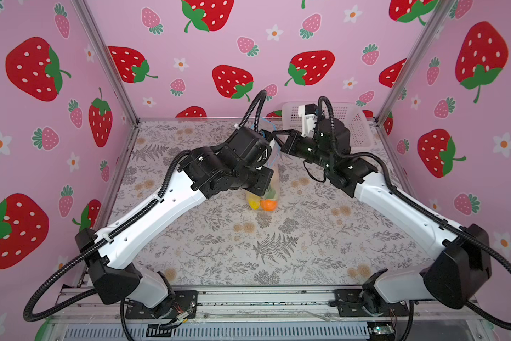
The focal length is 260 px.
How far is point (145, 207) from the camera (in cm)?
42.4
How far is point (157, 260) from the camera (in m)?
0.842
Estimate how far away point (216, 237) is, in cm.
88.7
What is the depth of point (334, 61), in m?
1.051
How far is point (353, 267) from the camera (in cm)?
82.4
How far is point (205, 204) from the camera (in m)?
0.964
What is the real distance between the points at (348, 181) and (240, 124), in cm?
27.1
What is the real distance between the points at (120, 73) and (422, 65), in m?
1.208
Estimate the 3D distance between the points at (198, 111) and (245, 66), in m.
0.336
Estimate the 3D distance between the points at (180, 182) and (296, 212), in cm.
61.4
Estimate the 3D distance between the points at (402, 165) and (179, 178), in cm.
105.4
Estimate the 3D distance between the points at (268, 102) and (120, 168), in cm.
72.4
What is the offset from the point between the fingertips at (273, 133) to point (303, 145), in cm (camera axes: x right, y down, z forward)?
6.7, 3.6, -9.3
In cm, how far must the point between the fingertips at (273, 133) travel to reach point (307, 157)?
14.3
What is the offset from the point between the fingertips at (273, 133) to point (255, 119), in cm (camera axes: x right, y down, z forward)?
-5.9, -2.3, -17.0
